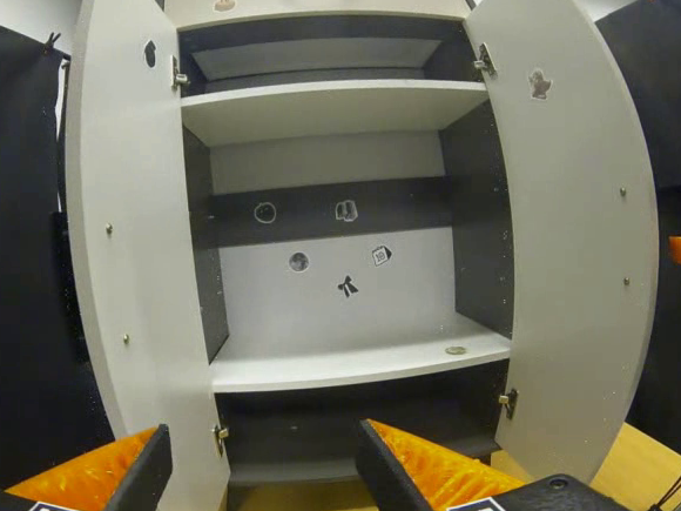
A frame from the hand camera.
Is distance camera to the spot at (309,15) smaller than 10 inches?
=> no
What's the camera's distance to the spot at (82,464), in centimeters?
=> about 8.6 centimeters
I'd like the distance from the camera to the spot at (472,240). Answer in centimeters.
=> about 65.9 centimeters
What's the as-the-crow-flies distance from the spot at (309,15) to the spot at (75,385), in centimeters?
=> about 107.7 centimeters
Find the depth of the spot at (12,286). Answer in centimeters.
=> about 59.8 centimeters
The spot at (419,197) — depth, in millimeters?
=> about 741 millimeters
